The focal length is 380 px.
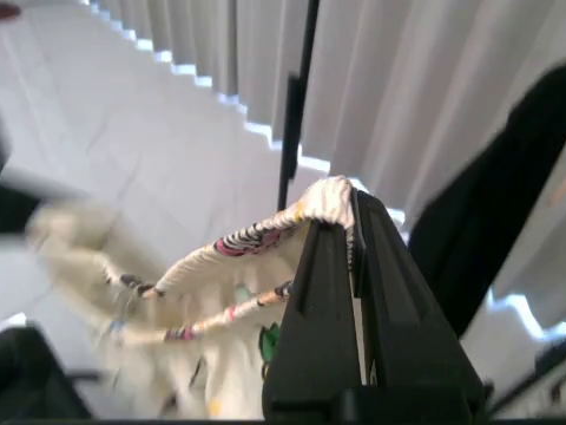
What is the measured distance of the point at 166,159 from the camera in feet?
5.497

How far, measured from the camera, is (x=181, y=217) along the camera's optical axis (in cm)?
147.2

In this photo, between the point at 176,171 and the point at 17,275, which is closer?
the point at 17,275

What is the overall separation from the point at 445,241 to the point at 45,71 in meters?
2.218

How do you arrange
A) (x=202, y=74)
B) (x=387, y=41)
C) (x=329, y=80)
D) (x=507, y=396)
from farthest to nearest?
(x=202, y=74) > (x=329, y=80) > (x=387, y=41) > (x=507, y=396)

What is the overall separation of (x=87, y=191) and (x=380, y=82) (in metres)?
1.173

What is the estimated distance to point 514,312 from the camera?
4.127 ft

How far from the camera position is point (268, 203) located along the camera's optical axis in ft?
5.126

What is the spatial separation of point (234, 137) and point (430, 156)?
0.912 metres

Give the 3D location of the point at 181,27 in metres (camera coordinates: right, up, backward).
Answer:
(-0.526, 0.962, -2.027)

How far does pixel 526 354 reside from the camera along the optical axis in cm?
114.7

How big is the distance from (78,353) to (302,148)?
1.169 metres

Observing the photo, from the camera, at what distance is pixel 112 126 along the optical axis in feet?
5.884

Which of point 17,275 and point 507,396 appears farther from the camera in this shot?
point 17,275

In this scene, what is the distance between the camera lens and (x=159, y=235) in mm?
1406

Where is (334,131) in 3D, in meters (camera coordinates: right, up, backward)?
(0.224, 0.347, -1.626)

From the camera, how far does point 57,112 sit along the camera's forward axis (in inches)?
72.14

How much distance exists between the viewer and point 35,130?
5.693 feet

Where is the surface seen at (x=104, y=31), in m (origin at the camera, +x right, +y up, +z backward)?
(-1.082, 1.104, -2.402)

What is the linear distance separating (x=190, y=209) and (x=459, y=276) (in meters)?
1.105

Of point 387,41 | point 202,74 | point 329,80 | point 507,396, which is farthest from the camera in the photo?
point 202,74

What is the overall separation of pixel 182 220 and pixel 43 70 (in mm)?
1296
